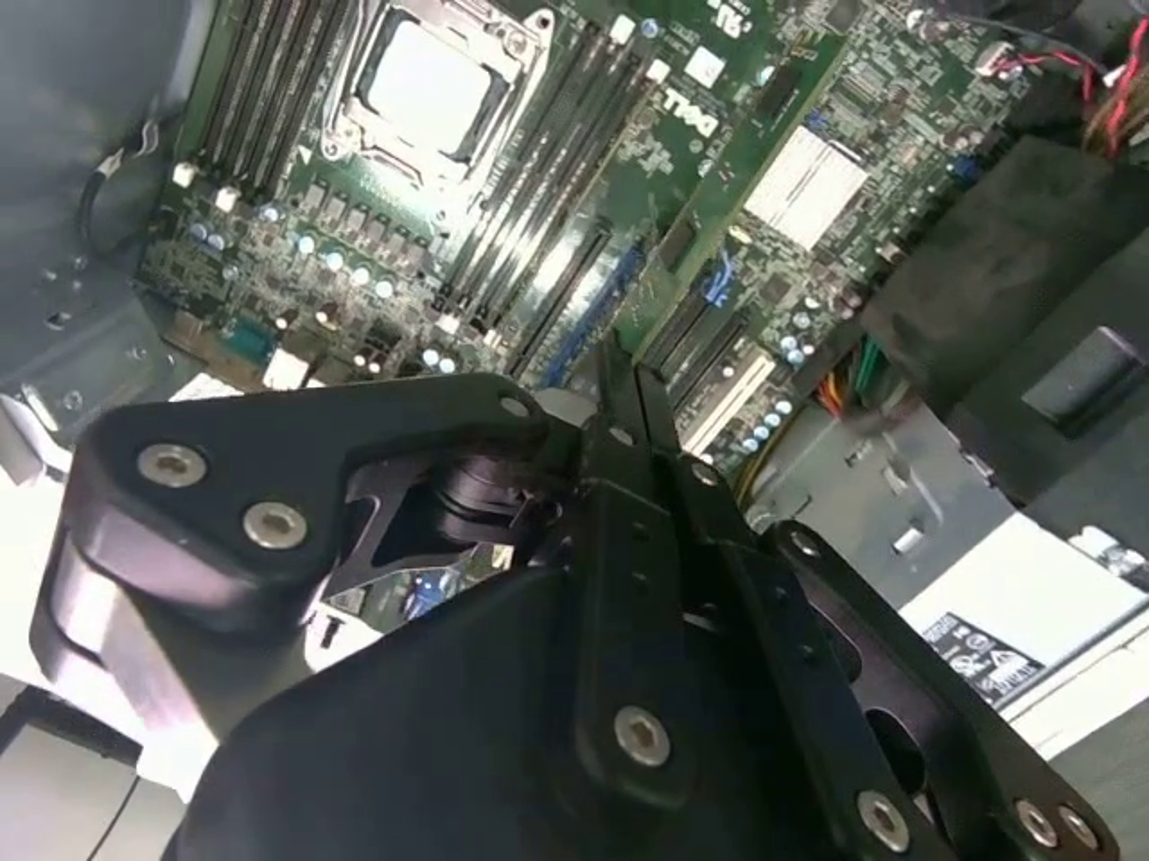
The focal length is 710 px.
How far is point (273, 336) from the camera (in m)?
0.368
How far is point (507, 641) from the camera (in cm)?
7.7
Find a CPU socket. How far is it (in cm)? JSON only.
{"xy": [440, 76], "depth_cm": 29.8}
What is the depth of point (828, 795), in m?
0.067
